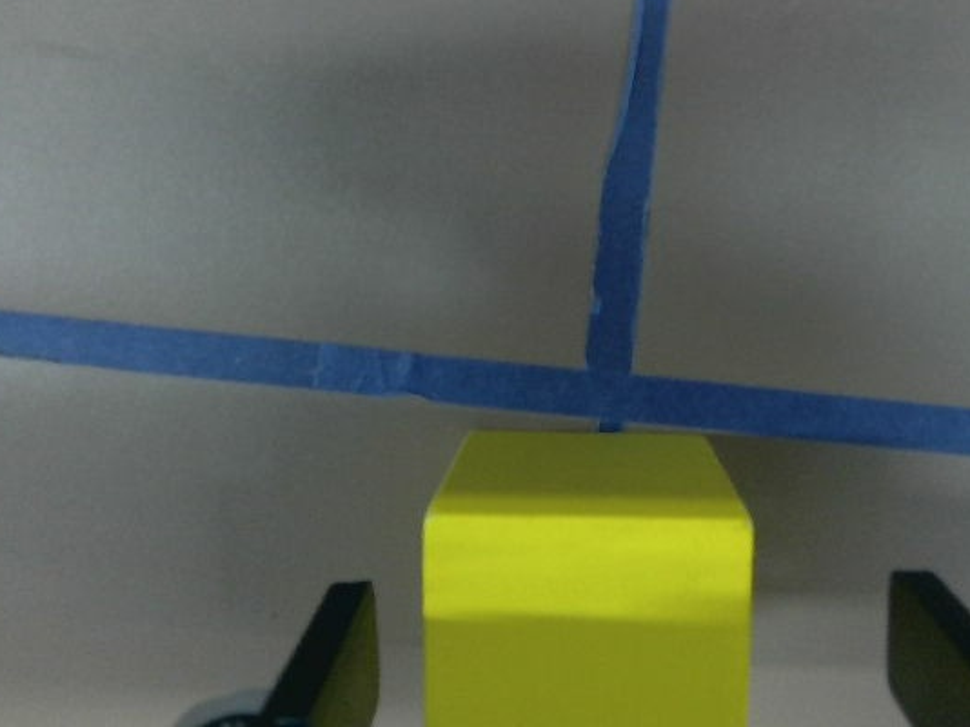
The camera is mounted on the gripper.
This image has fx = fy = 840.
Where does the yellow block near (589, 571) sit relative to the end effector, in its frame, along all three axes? My fingers reach the yellow block near (589, 571) once I move 0.8 cm to the left, 2.0 cm up and 3.2 cm back.
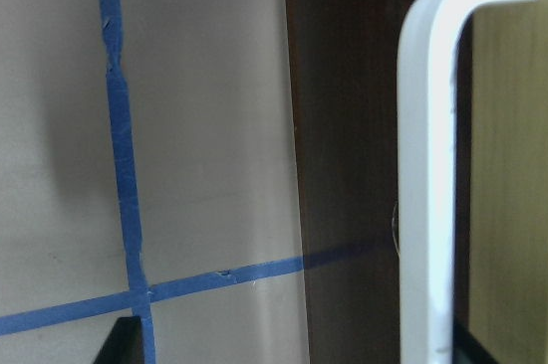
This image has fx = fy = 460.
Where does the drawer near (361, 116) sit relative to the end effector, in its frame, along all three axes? My fingers reach the drawer near (361, 116) once I move 3.8 cm to the right, 7.1 cm up and 4.8 cm forward.
